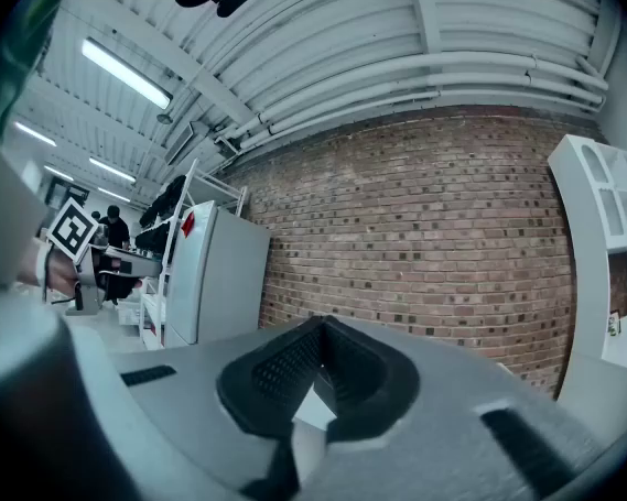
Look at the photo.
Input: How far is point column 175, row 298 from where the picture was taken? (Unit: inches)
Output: That's 38.2 in.
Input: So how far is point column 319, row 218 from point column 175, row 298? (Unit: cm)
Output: Just about 118.9 cm.
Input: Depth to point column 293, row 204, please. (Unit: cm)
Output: The camera is 138.2 cm from point column 293, row 204.
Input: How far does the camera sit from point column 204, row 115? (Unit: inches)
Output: I'd say 61.4 in.
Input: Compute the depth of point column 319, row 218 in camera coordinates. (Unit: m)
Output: 1.221 m or so.
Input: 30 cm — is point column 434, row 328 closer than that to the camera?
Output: No
